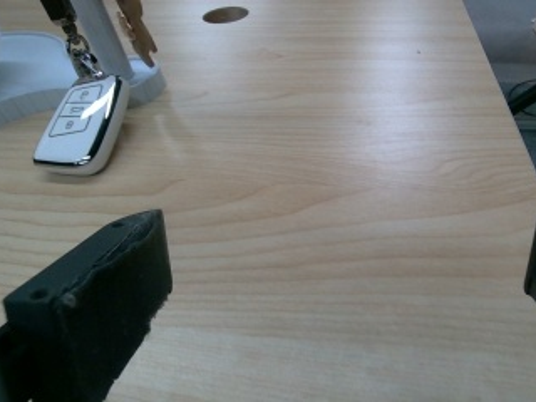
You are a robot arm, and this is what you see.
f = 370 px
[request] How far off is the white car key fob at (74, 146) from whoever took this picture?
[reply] 0.205 meters
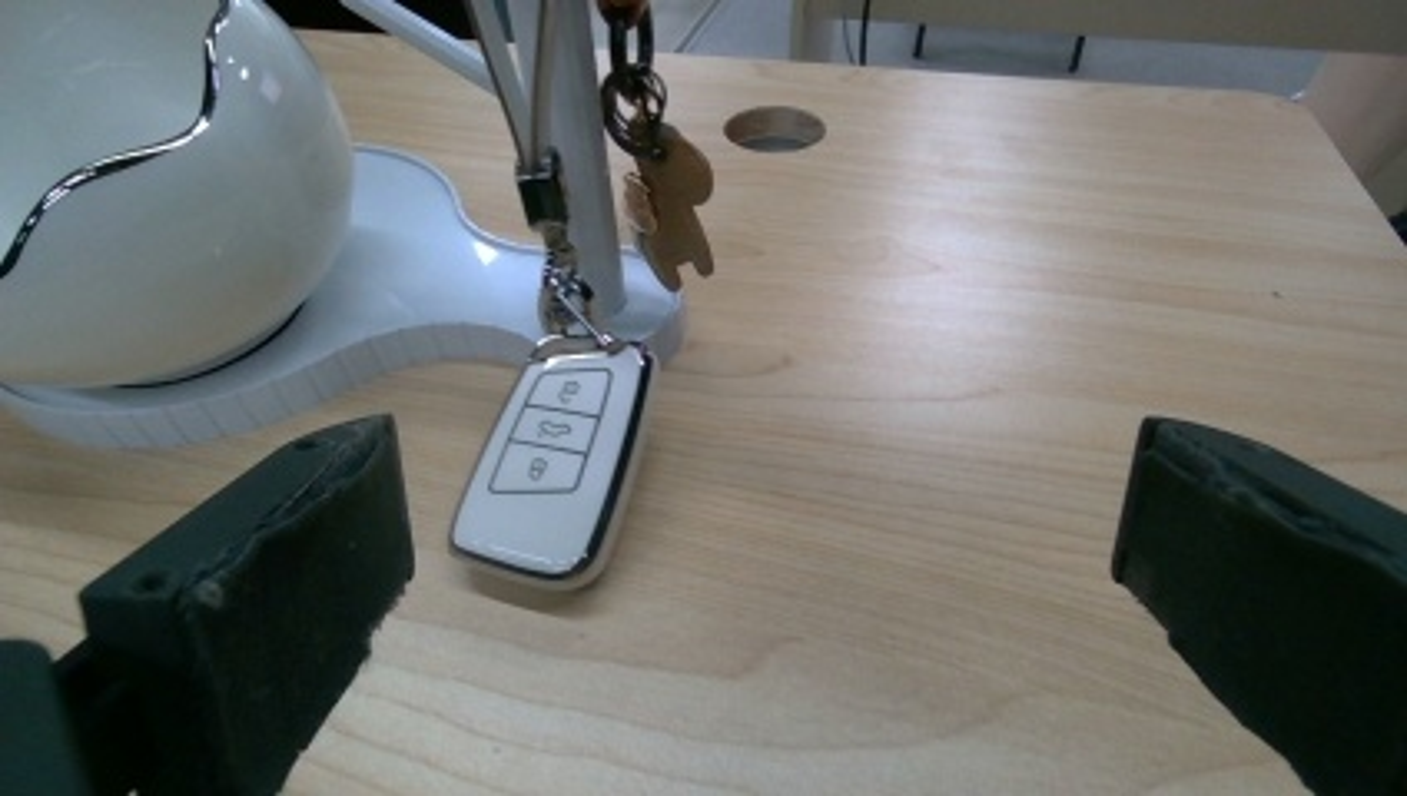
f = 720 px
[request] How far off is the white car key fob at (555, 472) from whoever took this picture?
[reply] 0.178 meters
